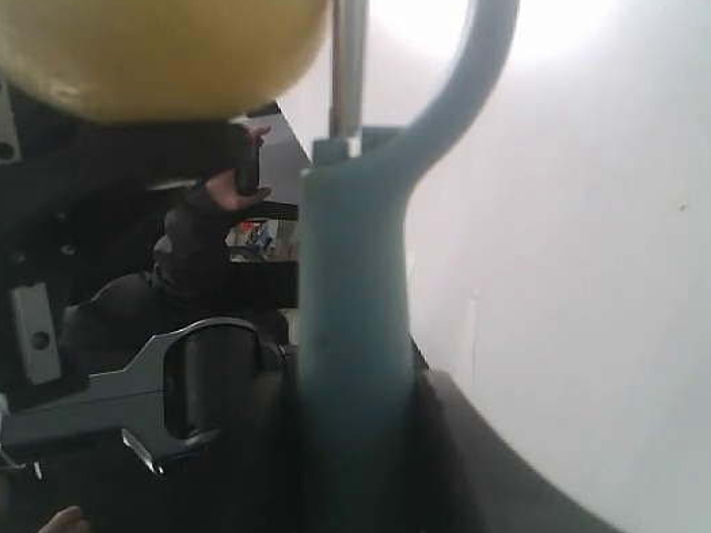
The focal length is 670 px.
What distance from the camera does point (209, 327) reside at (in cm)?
46.4

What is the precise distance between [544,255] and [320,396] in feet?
0.902

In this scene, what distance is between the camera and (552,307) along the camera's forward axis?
13.54 inches

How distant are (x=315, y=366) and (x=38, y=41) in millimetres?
62

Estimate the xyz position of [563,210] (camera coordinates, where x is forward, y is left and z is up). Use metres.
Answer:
(0.344, -0.106, 0.028)

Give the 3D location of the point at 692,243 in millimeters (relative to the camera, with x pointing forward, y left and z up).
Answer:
(272, -134, 9)

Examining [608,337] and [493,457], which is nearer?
[493,457]

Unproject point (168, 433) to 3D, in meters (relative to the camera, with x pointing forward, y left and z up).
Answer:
(0.420, 0.117, -0.104)

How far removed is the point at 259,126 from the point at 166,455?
2.173 ft

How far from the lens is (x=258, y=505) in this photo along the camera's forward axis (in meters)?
0.092

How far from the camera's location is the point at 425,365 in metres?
0.453

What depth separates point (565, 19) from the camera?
14.16 inches

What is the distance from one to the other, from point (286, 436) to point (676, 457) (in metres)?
0.215

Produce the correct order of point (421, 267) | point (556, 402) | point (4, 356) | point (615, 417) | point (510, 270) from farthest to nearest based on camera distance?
point (421, 267) > point (510, 270) > point (556, 402) > point (615, 417) > point (4, 356)

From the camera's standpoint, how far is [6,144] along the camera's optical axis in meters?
0.158

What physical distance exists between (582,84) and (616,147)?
45mm

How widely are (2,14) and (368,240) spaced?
61 millimetres

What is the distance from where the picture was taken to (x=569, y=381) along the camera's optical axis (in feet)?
1.075

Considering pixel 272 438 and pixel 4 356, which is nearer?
pixel 272 438

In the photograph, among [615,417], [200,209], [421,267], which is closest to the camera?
[615,417]

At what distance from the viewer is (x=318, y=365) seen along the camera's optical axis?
3.99 inches

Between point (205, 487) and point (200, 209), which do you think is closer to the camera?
point (205, 487)

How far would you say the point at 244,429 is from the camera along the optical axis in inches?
3.81
